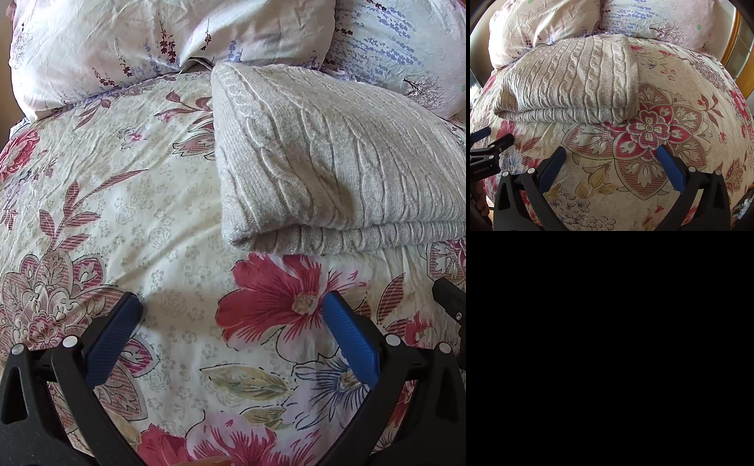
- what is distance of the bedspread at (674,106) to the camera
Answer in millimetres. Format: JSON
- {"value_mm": 149}
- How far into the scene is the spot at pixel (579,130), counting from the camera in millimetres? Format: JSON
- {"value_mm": 128}
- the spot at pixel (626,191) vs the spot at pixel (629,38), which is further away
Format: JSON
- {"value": "spot at pixel (629,38)"}
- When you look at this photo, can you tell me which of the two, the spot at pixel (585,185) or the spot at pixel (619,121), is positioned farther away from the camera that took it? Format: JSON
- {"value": "spot at pixel (619,121)"}
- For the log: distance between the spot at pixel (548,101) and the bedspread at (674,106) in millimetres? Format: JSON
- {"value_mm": 173}
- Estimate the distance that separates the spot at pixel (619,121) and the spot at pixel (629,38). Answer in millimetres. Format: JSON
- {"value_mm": 304}
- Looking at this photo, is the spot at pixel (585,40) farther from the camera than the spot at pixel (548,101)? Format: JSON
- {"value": true}
